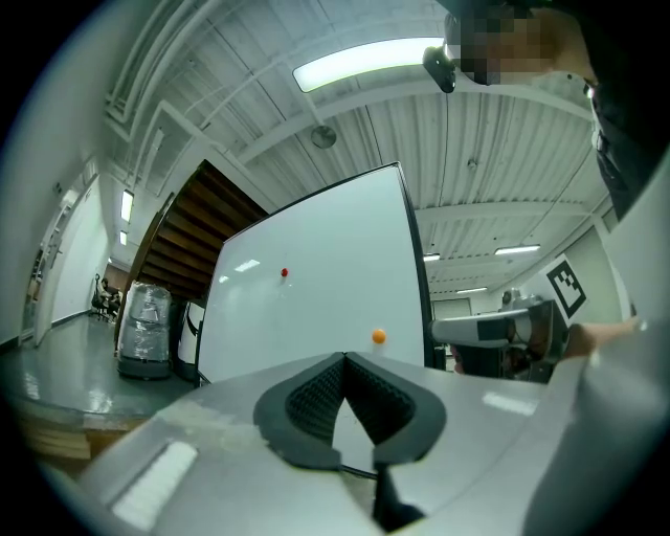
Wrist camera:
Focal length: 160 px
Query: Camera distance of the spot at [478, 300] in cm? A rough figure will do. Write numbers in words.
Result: Four hundred forty-five centimetres
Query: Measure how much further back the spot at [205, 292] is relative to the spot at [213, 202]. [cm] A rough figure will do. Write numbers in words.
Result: Eighty-six centimetres
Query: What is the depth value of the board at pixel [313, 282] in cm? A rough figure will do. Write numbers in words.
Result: Forty-two centimetres
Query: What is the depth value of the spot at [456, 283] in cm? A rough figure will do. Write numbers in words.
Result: Four hundred thirty-one centimetres
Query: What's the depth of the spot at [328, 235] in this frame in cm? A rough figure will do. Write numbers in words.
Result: Forty-six centimetres
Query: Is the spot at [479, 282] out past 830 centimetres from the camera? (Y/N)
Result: N
